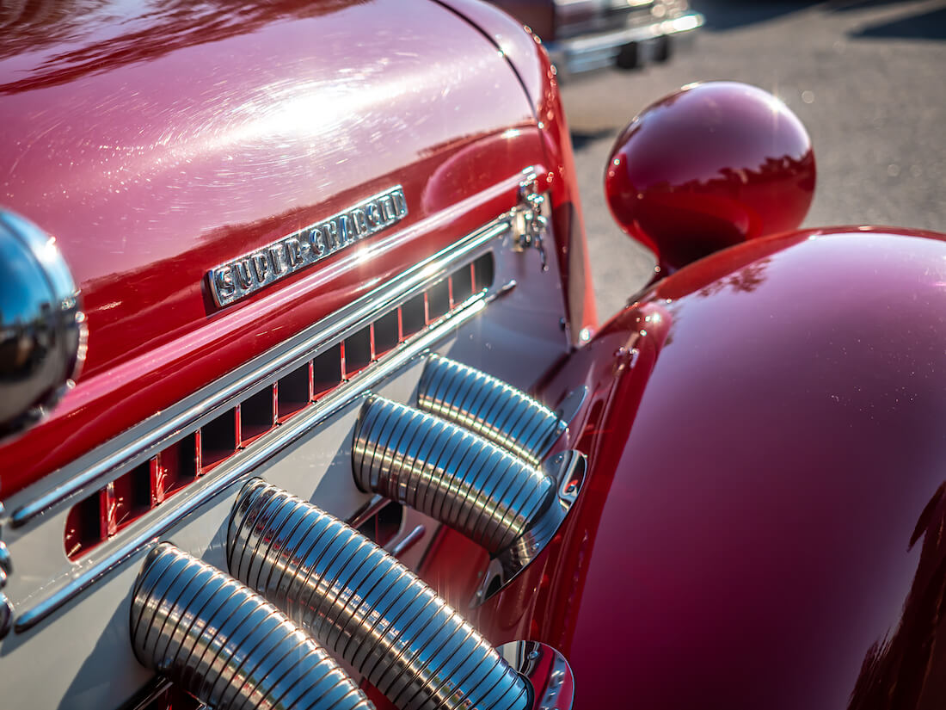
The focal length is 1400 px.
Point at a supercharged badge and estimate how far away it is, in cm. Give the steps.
Location: (305, 247)
Opposite edges: (211, 293), (404, 200)
Size in the image = sqrt((404 - 211)**2 + (293 - 200)**2) = 214 px
Physical size ~ 18.4 cm
Distance from the camera = focal length * physical size / size in the image = 1400 * 18.4 / 214 = 120.4 cm
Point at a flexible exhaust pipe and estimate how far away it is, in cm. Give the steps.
Location: (465, 484)
Opposite edges: (356, 429), (556, 529)
Size in the image = sqrt((556 - 356)**2 + (529 - 429)**2) = 224 px
Physical size ~ 20.7 cm
Distance from the camera = focal length * physical size / size in the image = 1400 * 20.7 / 224 = 129.4 cm
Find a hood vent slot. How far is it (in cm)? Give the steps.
Location: (264, 410)
Opposite edges: (64, 540), (491, 263)
Size in the image = sqrt((491 - 64)**2 + (540 - 263)**2) = 509 px
Physical size ~ 43.0 cm
Distance from the camera = focal length * physical size / size in the image = 1400 * 43.0 / 509 = 118.3 cm
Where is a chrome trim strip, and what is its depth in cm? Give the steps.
Location: (264, 372)
Opposite edges: (15, 523), (510, 220)
Size in the image = sqrt((510 - 15)**2 + (523 - 220)**2) = 580 px
Physical size ~ 49.0 cm
Distance from the camera = focal length * physical size / size in the image = 1400 * 49.0 / 580 = 118.3 cm
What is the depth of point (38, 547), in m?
1.01
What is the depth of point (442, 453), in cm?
128.7
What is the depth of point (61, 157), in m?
1.04
